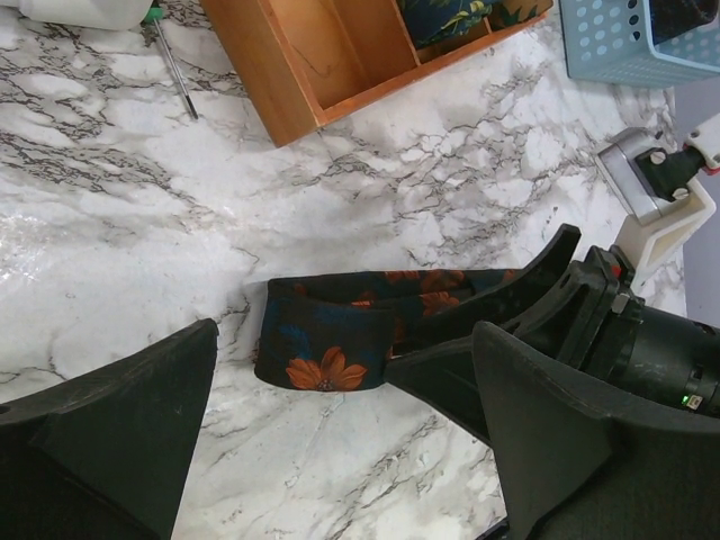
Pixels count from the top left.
Input: How far do I shift left or right to line up with the blue basket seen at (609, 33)? [cm] Number only. Count left as positive.
Output: -24.6
Input: Quick one: depth of the blue basket? [cm] Number only.
Output: 42.4
